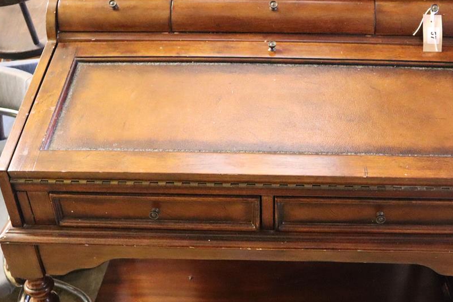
**Question:** check: width of the paper auction tag < 0.02 metres? Format: JSON
**Answer:** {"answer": false}

